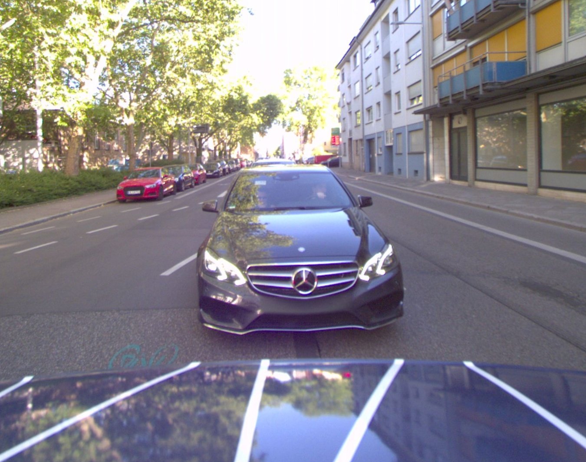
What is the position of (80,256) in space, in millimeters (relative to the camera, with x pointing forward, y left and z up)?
(7318, 4002, -455)

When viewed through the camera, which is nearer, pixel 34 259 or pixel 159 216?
pixel 34 259

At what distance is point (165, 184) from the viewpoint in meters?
16.7

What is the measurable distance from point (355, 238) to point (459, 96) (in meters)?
13.6

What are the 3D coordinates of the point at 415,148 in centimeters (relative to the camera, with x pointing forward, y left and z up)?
(2395, -732, 503)

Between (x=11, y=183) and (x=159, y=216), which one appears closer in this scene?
(x=159, y=216)

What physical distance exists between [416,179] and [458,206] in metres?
10.5

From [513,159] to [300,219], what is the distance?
1595 centimetres

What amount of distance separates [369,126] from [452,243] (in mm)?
27603

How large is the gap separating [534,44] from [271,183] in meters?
12.3

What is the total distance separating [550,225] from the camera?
9468 mm

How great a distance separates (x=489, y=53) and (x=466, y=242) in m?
10.9

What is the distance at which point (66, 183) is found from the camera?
54.9 feet

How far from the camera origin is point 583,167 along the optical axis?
17.5 metres

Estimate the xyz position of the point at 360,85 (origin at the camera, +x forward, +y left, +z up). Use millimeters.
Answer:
(36110, -6343, 13822)

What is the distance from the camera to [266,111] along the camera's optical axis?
53.4 meters

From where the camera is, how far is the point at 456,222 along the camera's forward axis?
10.4m

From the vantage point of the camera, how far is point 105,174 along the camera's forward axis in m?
21.9

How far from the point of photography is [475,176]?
1728 cm

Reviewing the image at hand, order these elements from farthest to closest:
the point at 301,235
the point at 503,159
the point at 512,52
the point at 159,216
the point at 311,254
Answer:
the point at 503,159 → the point at 512,52 → the point at 159,216 → the point at 301,235 → the point at 311,254

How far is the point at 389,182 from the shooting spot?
23.8 meters

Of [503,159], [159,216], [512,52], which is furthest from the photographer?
[503,159]

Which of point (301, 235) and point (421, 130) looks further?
point (421, 130)
